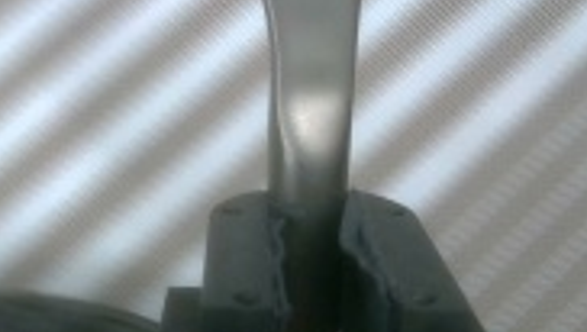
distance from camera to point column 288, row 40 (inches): 3.1
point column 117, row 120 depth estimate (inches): 7.9
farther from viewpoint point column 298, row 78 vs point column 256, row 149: point column 256, row 149
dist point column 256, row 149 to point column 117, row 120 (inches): 1.6
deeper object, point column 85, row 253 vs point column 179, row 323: point column 85, row 253
